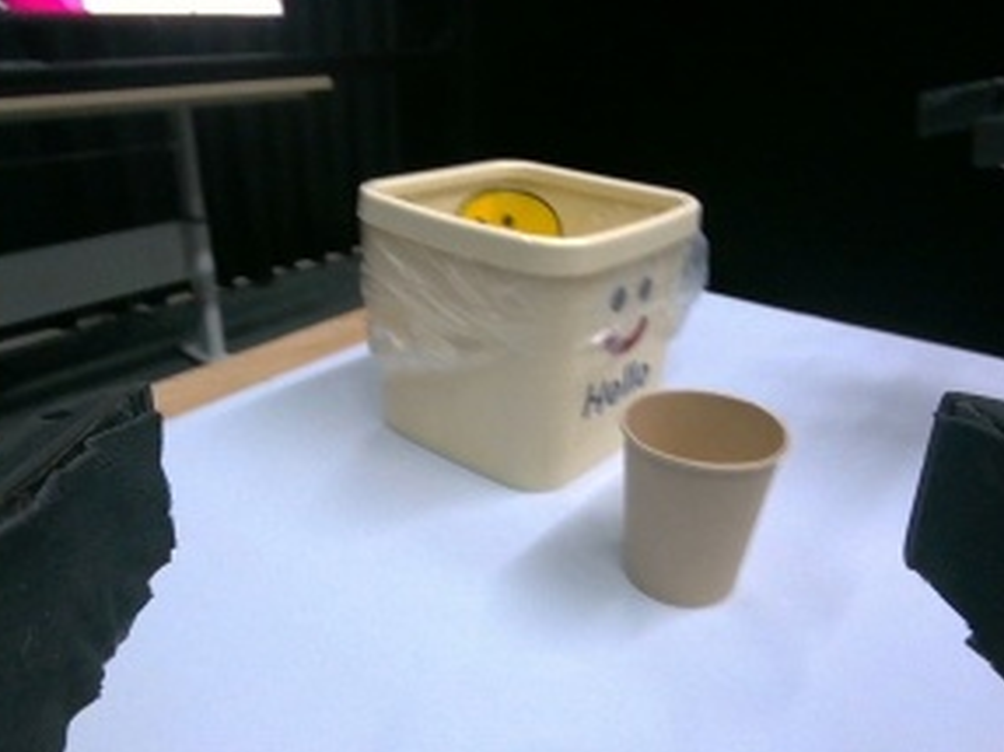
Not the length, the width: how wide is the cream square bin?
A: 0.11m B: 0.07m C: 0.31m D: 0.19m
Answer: D
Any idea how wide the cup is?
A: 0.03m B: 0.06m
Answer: B
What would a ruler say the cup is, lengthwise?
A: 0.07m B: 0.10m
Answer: B
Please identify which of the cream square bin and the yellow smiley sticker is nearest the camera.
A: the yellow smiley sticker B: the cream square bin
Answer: B
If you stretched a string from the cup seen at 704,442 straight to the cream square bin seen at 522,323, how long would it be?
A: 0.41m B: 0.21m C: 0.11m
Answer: C
